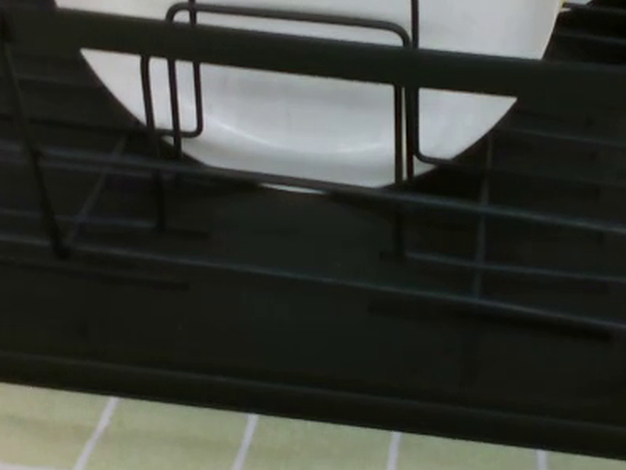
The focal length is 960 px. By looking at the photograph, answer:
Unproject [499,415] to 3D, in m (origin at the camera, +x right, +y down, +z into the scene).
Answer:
(0.063, 0.061, 0.324)

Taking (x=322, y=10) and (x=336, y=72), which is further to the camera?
(x=322, y=10)

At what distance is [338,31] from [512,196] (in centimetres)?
10.5

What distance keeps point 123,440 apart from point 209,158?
0.137m

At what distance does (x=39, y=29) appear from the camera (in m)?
0.254

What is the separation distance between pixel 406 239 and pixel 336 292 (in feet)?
0.150

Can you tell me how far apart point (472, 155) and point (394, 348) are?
0.121 m

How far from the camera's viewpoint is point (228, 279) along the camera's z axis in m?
0.367

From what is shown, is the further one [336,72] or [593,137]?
[593,137]

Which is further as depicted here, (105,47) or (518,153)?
(518,153)

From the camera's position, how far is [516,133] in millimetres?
440

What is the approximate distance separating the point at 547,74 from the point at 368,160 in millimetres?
171

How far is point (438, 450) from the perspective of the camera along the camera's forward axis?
0.322 metres

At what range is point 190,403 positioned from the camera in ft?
1.103

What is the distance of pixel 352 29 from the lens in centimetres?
37.0

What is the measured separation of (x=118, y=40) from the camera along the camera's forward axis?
10.02 inches

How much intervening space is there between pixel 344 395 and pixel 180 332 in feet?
0.210

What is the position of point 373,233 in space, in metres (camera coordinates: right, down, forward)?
(0.025, -0.001, 0.399)

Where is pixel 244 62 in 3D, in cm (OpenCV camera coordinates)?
(-1.7, -4.4, 25.0)

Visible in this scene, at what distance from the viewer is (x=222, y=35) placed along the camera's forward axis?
0.247 meters

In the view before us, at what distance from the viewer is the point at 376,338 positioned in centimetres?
34.8
